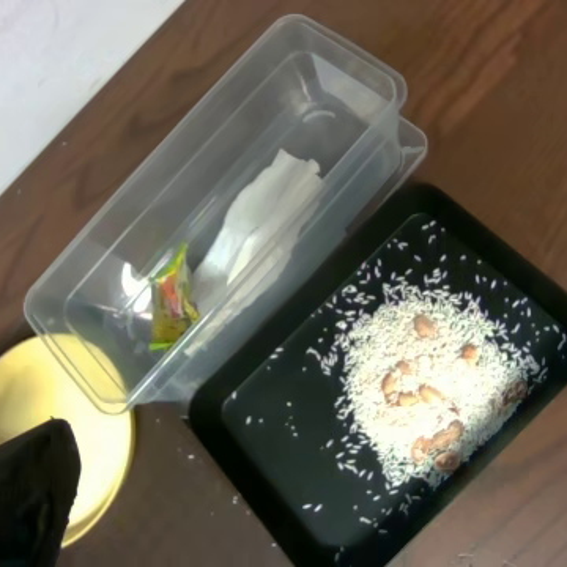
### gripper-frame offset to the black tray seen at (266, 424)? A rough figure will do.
left 5 cm, then down 21 cm, then forward 26 cm

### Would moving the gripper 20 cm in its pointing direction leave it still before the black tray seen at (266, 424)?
yes

